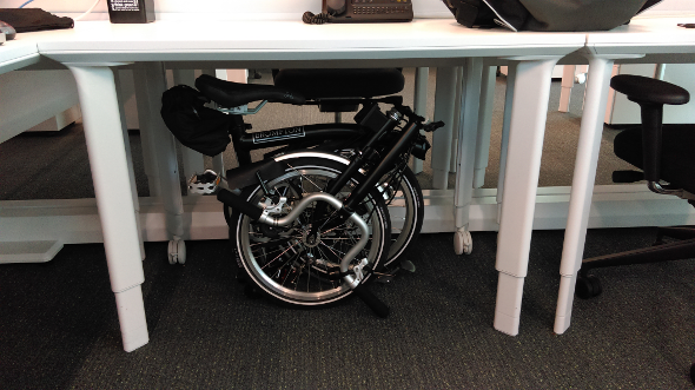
> What's the length of the vector from the desk leg foot at (132, 318) to the white desk at (297, 52)? [m]
0.79
> Say the depth of the desk leg foot at (132, 318). [m]
1.70
> Let me know the depth of the handlebar grip at (238, 204). [m]
1.78
